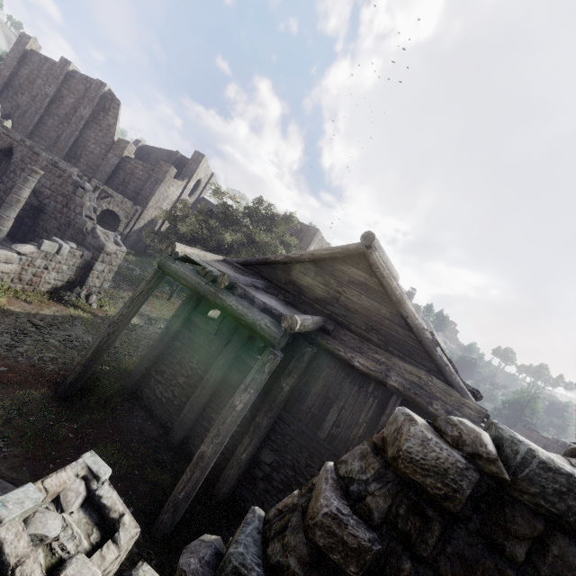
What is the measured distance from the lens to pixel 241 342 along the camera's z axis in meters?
9.04

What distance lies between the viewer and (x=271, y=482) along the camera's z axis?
777 centimetres

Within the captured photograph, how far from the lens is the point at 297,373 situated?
820 cm

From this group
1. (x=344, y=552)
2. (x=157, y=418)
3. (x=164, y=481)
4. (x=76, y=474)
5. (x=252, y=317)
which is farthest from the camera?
(x=157, y=418)

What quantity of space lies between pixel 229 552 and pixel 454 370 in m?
6.61

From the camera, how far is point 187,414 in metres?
8.79

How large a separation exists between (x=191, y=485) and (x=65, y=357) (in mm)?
6834

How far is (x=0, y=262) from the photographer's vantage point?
1100 cm

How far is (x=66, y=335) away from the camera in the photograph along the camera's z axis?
36.0 ft

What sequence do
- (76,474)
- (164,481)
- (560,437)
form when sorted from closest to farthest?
(76,474) → (164,481) → (560,437)

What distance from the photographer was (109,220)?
2839cm

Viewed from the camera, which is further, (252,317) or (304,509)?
(252,317)

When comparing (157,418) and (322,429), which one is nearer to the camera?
(322,429)

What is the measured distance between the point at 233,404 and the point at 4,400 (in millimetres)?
5774

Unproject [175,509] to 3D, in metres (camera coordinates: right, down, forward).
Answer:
(-2.38, 4.70, 6.11)

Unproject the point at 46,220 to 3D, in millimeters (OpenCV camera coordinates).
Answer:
(-13091, -3632, 15602)

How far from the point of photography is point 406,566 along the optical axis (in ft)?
8.51

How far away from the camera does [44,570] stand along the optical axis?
3.20 meters

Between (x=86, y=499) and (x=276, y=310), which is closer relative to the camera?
(x=86, y=499)

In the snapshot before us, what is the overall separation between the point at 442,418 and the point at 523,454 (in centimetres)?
69

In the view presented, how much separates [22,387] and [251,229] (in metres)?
17.2

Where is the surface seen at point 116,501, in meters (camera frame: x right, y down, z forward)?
(-2.43, 3.02, 4.07)

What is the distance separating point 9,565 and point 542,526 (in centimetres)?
510
